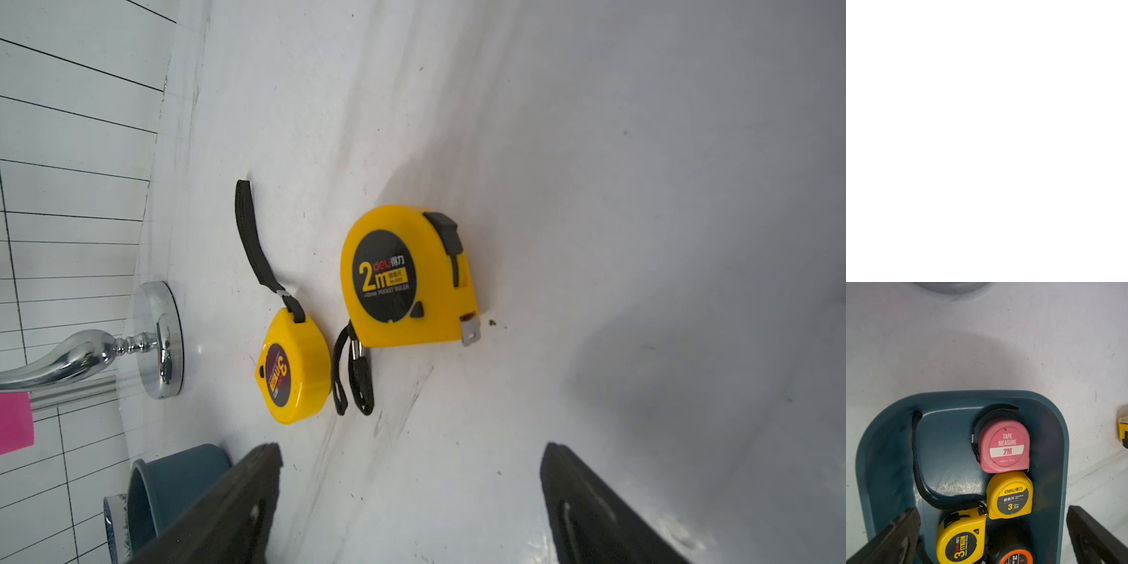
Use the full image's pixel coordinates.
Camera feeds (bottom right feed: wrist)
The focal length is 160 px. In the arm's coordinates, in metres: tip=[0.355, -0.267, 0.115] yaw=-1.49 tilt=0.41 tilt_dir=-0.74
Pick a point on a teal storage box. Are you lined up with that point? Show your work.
Teal storage box: at (891, 453)
Spot straight below the gripper: (961, 454)
Gap right in the picture ≈ -0.064 m
Gap up in the picture ≈ 0.018 m
Picture right, in the arm's axes = (cos(yaw), sin(yaw)) = (cos(-1.49), sin(-1.49)) = (0.081, -0.997)
Picture up, in the arm's axes = (-sin(yaw), cos(yaw)) = (0.997, 0.081)
Move = gap right * picture right + gap up * picture up = -0.064 * (0.081, -0.997) + 0.018 * (0.997, 0.081) = (0.013, 0.065) m
Target = tip + move = (0.355, -0.267) + (0.013, 0.065) = (0.368, -0.202) m
Distance to move = sqrt(0.013^2 + 0.065^2) = 0.066 m
Lined up (within 0.02 m)? 0.066 >= 0.02, so no
